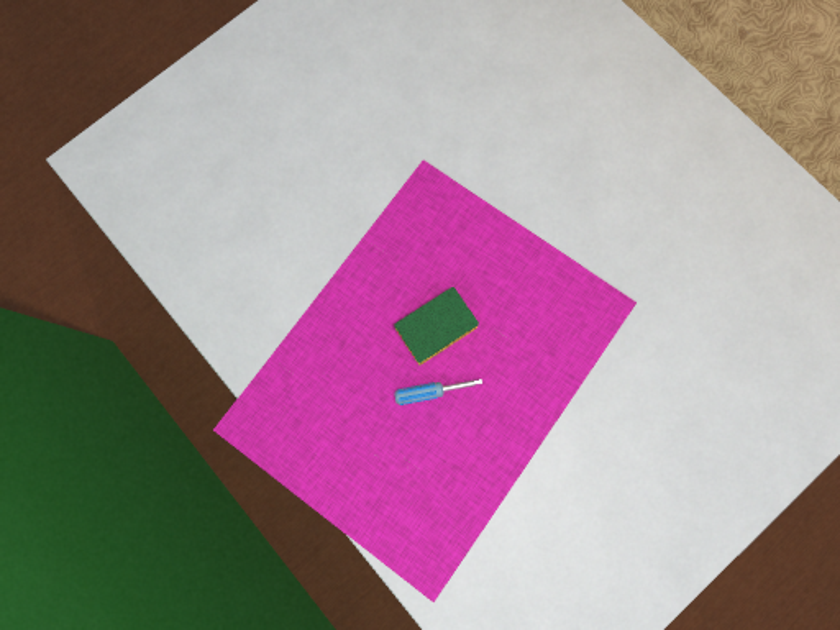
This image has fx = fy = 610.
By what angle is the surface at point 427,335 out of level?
Around 0 degrees
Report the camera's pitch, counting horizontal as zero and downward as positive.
Around 79 degrees
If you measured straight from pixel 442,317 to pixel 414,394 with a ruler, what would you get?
Around 4.5 inches
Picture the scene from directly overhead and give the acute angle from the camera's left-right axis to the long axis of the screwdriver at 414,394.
Around 11 degrees
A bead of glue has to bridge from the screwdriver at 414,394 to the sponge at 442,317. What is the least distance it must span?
Around 1.1 inches
